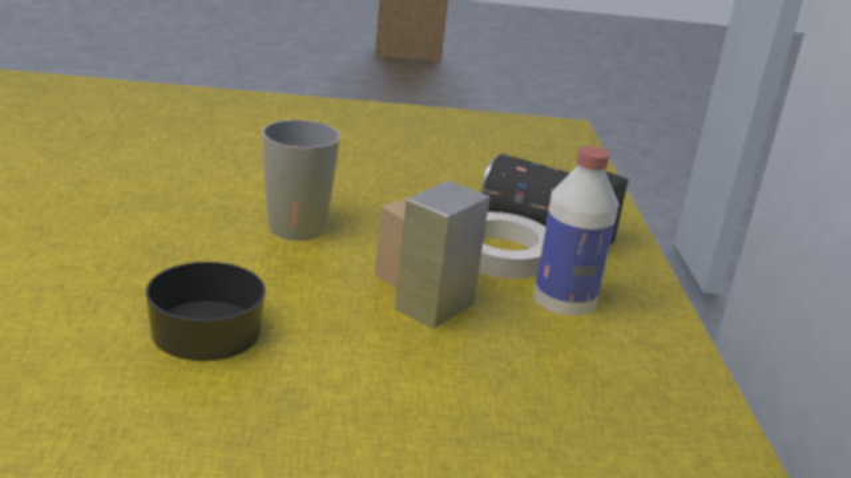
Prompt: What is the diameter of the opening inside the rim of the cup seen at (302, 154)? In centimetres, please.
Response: 7.9 cm.

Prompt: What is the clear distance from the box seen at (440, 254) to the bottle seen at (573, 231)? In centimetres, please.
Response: 6.8 cm.

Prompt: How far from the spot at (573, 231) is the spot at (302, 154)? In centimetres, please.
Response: 29.0 cm.

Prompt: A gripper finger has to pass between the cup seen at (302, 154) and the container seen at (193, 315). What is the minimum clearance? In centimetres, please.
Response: 14.1 cm.

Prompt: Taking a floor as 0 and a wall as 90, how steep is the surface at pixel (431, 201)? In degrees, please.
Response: 1°.

